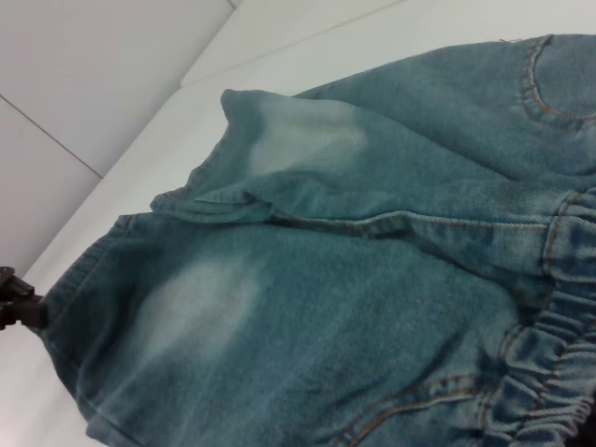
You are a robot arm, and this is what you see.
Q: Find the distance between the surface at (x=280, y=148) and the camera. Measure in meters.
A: 0.524
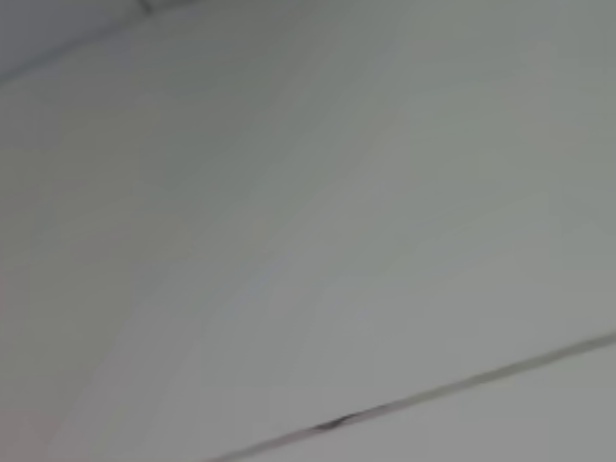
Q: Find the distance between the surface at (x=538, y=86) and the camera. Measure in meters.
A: 0.571
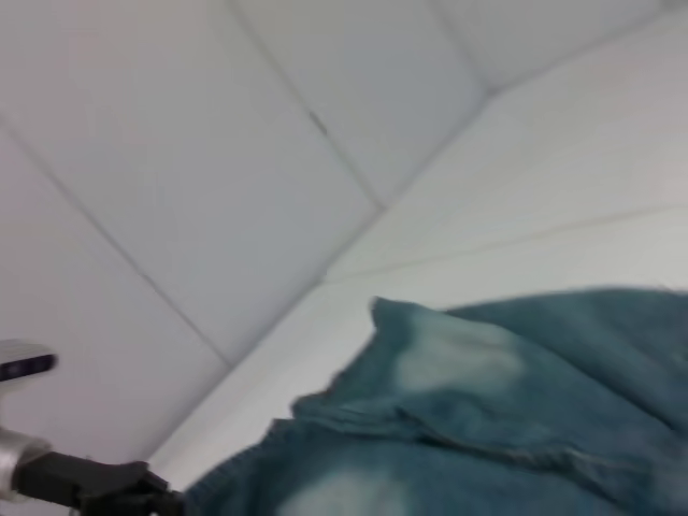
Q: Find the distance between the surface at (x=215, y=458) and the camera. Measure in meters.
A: 0.768
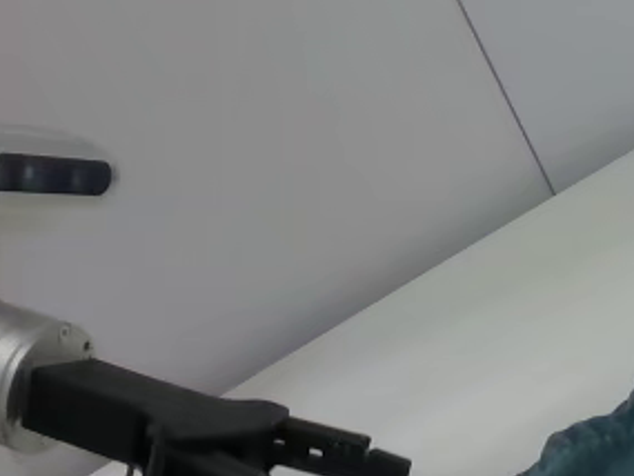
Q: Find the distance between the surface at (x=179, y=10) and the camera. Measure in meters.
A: 0.857
